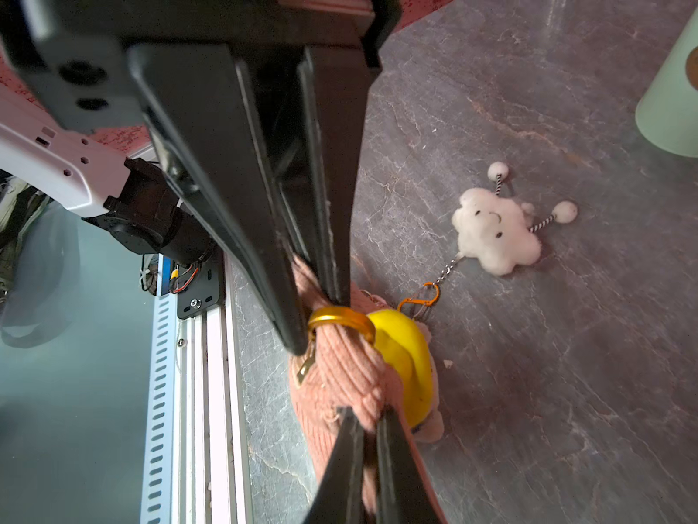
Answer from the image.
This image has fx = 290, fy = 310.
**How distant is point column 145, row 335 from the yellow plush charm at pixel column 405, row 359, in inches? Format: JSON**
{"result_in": 17.2}

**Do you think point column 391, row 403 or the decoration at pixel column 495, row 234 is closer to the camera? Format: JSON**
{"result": "point column 391, row 403"}

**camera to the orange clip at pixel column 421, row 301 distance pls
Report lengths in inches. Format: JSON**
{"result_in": 12.6}

